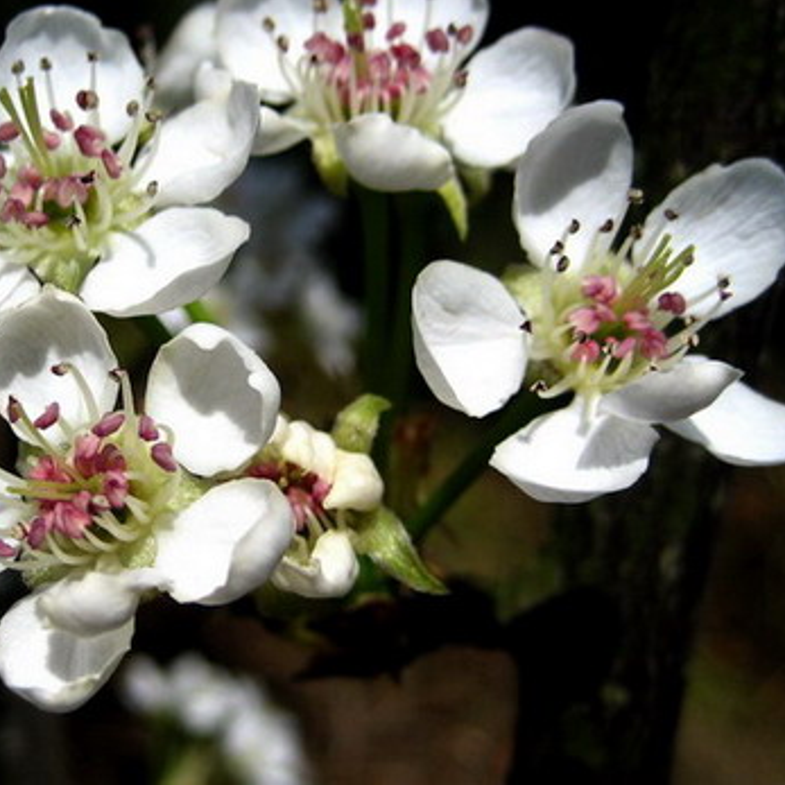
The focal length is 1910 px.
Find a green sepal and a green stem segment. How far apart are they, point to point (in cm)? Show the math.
Green sepal: pixel (392, 550), depth ≈ 12.7 cm
Green stem segment: pixel (478, 460), depth ≈ 13.2 cm
Gap in the image plane ≈ 0.8 cm
Depth gap = 13.2 - 12.7 = 0.5 cm
Distance = sqrt(gap in the image plane^2 + depth gap^2) = sqrt(0.8^2 + 0.5^2) = 0.9 cm
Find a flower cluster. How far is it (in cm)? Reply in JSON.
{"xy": [197, 390], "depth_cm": 12.8}
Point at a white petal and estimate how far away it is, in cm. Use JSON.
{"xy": [164, 261], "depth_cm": 13.4}
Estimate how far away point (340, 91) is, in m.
0.146
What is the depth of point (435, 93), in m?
0.144
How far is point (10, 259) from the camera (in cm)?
13.9
